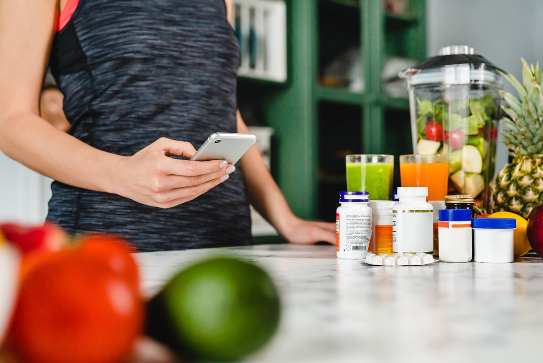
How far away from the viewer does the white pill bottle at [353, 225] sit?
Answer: around 39.4 inches
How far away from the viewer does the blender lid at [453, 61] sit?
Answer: around 47.8 inches
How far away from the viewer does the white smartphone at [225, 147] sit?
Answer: around 38.6 inches
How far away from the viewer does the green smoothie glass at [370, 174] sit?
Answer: around 43.8 inches
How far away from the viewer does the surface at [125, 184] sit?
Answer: around 41.5 inches
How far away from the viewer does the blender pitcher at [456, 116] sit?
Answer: around 47.4 inches
